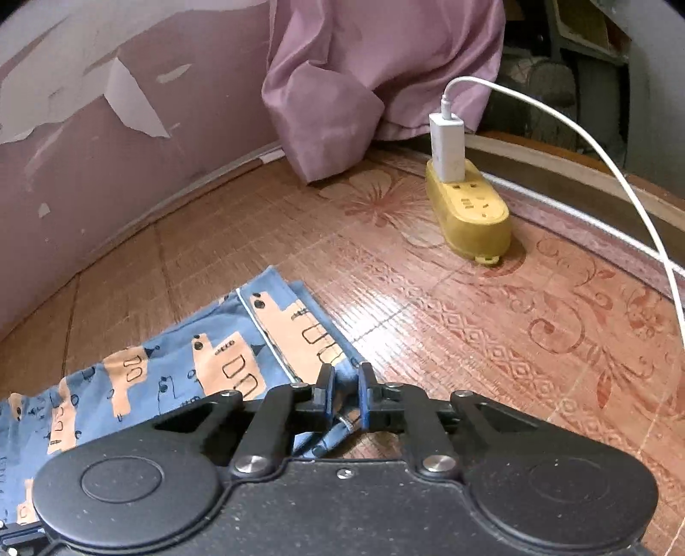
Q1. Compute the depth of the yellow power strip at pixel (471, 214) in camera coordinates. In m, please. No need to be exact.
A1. 0.22 metres

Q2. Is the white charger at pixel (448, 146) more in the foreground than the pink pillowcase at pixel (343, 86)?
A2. Yes

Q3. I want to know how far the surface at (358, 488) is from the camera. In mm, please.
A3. 51 millimetres

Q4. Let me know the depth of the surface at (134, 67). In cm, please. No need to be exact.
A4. 34 centimetres

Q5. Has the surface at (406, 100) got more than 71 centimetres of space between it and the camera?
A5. No

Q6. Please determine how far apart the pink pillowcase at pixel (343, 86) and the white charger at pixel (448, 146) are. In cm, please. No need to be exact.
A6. 21 centimetres

